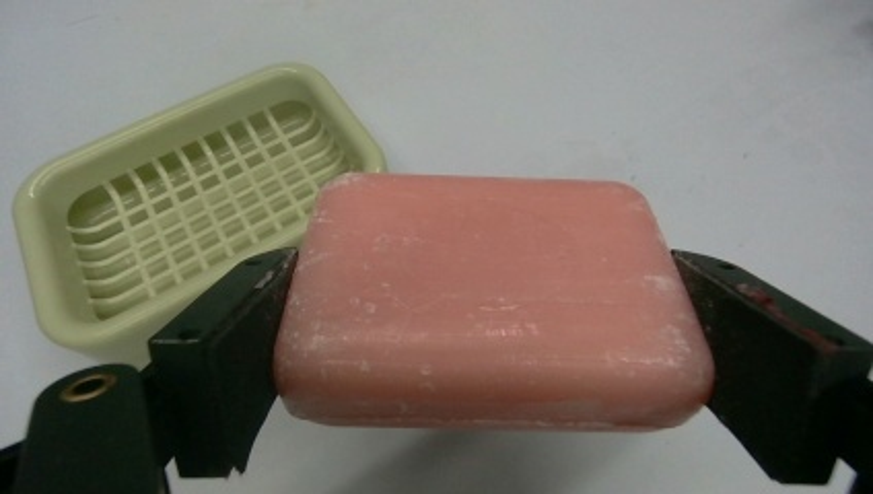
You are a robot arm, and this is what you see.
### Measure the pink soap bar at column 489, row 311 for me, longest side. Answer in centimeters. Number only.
7.2

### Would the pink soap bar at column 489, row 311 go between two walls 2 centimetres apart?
No.

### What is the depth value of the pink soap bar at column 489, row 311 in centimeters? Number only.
7.7

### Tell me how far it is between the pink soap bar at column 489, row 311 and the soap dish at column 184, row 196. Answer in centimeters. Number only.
15.5

